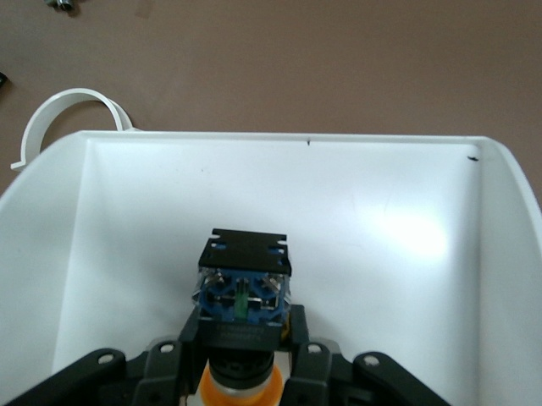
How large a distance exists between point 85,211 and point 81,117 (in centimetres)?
32.5

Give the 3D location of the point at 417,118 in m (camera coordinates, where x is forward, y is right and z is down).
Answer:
(0.391, 0.173, -0.103)

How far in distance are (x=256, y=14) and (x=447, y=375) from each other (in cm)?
45.7

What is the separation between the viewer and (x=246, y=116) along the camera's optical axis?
16.99 inches

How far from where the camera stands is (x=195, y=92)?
449 millimetres

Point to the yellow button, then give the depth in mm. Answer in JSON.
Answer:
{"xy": [245, 308], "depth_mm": 127}

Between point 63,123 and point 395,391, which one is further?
point 63,123

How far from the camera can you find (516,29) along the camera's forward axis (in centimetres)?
38.0

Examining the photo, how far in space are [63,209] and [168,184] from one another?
0.07 m

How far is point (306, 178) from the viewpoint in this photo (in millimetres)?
200

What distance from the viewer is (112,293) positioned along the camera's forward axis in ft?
0.72

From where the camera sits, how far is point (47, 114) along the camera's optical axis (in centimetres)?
48.2

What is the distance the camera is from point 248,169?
0.21m

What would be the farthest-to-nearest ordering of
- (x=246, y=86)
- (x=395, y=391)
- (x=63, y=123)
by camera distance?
(x=63, y=123)
(x=246, y=86)
(x=395, y=391)

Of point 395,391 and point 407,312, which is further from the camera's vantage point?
point 407,312

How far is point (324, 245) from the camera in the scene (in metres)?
0.20

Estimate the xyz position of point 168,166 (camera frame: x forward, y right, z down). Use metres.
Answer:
(0.217, -0.070, -0.025)

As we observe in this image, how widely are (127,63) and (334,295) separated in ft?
1.50
